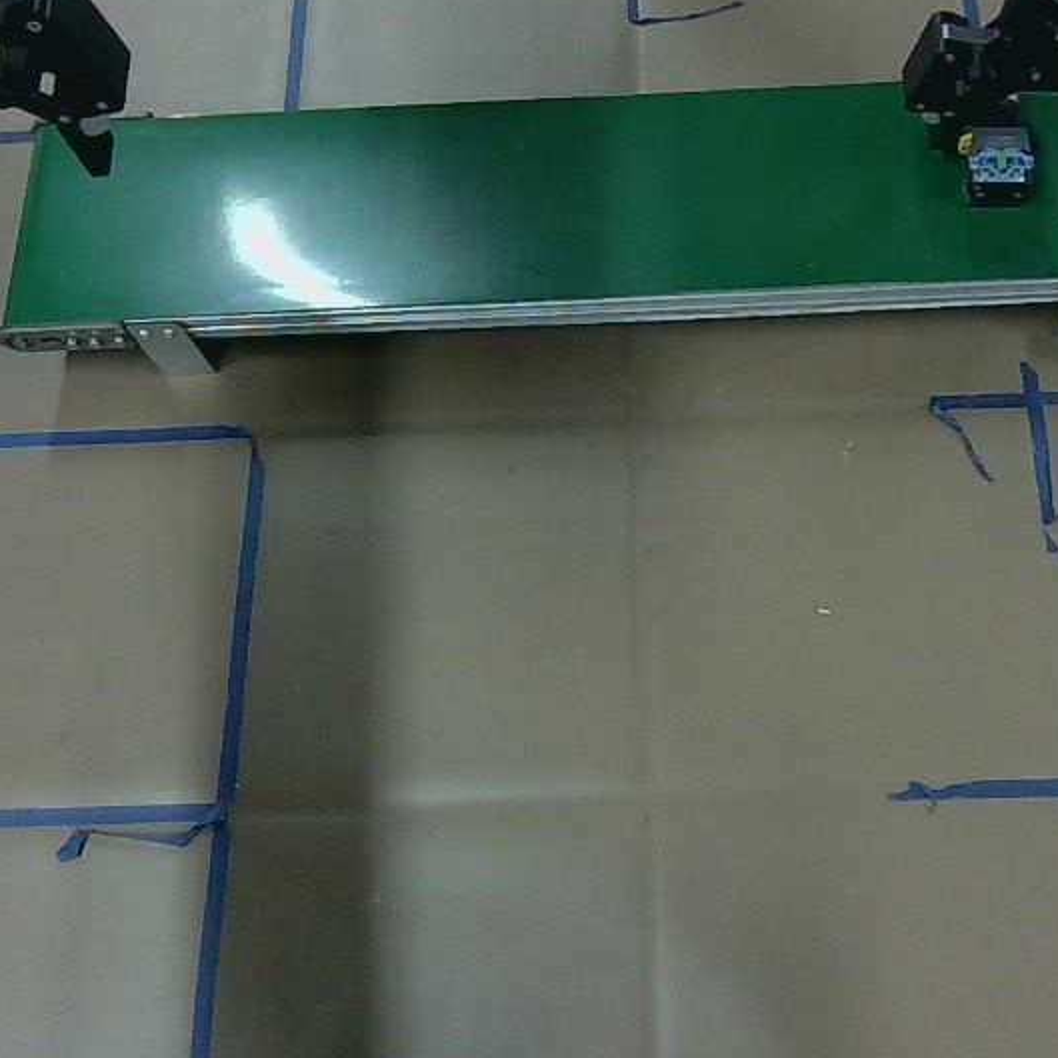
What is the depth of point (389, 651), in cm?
83.1
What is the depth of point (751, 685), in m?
0.809
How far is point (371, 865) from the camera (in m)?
0.781
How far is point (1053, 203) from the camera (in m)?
0.857
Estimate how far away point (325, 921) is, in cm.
77.1
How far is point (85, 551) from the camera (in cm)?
86.8
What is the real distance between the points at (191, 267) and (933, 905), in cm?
57.5
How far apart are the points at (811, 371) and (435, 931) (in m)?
0.406
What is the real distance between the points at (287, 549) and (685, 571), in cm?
24.6
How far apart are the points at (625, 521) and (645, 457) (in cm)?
4.4
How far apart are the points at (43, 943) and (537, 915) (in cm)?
27.3
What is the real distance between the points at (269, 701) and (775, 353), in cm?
38.0
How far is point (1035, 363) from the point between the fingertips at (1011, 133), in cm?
14.5
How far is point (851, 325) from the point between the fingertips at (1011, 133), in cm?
15.2
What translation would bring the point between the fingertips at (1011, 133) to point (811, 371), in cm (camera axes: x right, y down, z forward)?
-11.4, 14.2, 4.8
